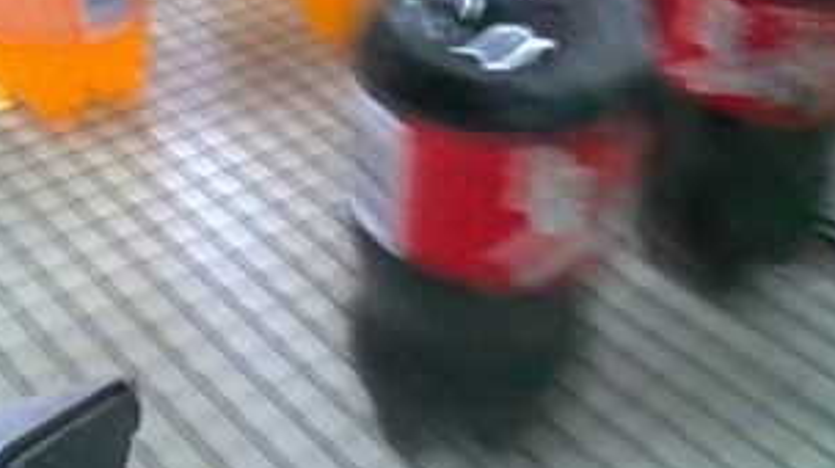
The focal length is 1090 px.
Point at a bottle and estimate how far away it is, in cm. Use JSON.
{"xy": [505, 42], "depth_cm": 21.6}
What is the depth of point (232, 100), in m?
0.387
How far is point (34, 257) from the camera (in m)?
0.319
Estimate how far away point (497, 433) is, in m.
0.278
